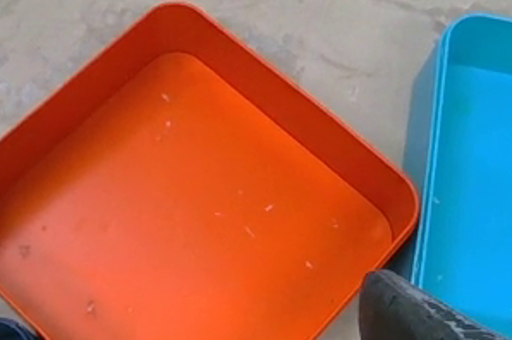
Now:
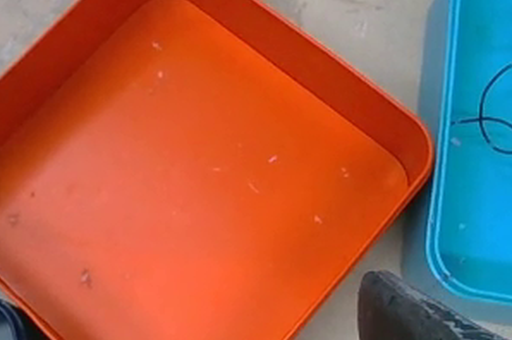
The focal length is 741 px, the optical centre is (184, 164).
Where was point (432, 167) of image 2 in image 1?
[416, 222]
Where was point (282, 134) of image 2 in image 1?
[279, 185]
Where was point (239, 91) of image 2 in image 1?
[240, 144]
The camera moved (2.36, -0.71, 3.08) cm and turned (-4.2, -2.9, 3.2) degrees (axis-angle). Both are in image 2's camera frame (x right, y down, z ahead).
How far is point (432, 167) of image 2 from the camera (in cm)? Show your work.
Match in image 1: (416, 222)
Lens distortion: small
Without the rotation = (416, 222) rotated by (4.2, 2.9, -3.2) degrees = (459, 154)
Disparity in x = 459 - 432 = 27 px
Pixels from centre = 459 - 184 = 275 px
Depth = (focal length * move right - pixels from centre * move ahead) / disparity = (741 * 2.36 - 275 * 3.08) / 27 = (1748.76 - 847) / 27 = 901.76 / 27 = 33.4 cm
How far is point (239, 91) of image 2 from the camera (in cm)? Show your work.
Match in image 1: (240, 144)
Lens distortion: small
Without the rotation = (240, 144) rotated by (4.2, 2.9, -3.2) degrees = (276, 85)
Disparity in x = 276 - 239 = 37 px
Pixels from centre = 276 - 184 = 92 px
Depth = (focal length * move right - pixels from centre * move ahead) / disparity = (741 * 2.36 - 92 * 3.08) / 37 = (1748.76 - 283.36) / 37 = 1465.4 / 37 = 39.6 cm
